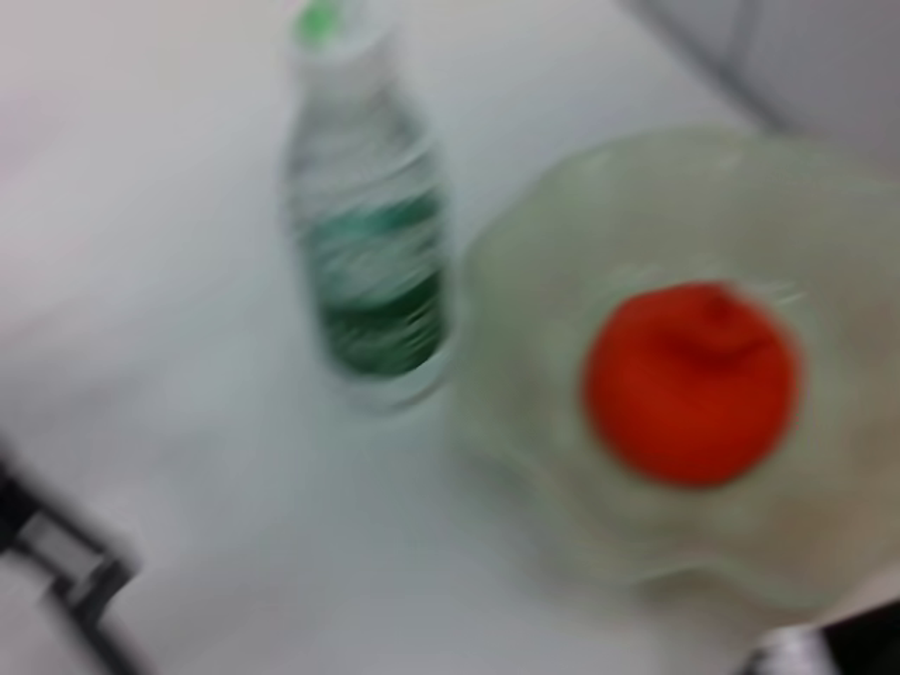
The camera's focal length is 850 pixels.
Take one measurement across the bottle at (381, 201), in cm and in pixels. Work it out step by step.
Real size ~ 5.8 cm
Endpoints: (288, 206), (444, 199)
Apparent size = sqrt((444 - 288)**2 + (206 - 199)**2) = 156 px
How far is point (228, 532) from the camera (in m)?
0.36
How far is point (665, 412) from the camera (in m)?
0.33
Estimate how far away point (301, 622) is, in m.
0.34
